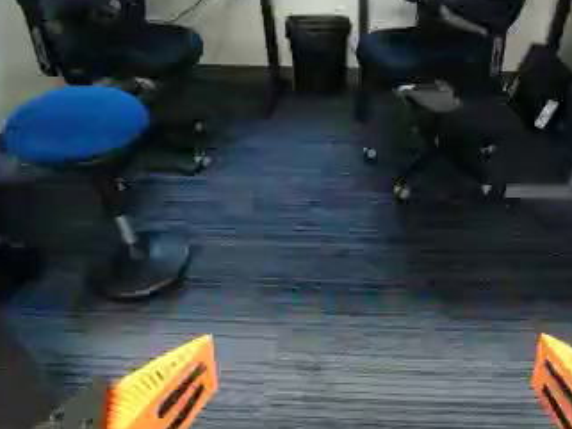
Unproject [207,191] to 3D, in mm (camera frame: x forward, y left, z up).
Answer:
(1935, 324, 94)

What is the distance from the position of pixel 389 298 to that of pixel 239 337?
1.556 feet

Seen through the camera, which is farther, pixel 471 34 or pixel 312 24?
pixel 312 24

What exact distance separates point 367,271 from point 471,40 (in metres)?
0.994

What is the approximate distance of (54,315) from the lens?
1404 mm

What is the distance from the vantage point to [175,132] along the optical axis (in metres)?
2.328

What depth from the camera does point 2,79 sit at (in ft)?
7.898

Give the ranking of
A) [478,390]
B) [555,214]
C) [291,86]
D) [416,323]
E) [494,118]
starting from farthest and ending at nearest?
[291,86], [494,118], [555,214], [416,323], [478,390]

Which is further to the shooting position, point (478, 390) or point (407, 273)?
point (407, 273)

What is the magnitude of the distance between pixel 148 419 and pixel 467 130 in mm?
2260

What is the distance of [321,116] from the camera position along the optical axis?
8.139 feet

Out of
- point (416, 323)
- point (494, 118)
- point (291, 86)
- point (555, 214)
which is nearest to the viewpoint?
point (416, 323)

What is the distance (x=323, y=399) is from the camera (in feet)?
3.484

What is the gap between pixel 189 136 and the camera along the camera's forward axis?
7.572 ft

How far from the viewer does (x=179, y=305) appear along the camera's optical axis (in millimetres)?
1395

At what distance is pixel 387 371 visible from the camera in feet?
3.614

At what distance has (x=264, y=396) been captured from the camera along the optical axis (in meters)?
1.095

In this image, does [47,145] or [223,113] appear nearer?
[47,145]

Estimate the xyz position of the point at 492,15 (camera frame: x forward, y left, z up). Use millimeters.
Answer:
(1371, -689, 669)

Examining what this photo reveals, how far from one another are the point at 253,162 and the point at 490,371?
1.434 meters

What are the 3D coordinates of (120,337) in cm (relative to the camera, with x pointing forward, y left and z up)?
(131.4, 47.1, -36.1)

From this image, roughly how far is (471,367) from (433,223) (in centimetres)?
65.5

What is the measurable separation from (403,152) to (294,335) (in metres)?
1.192
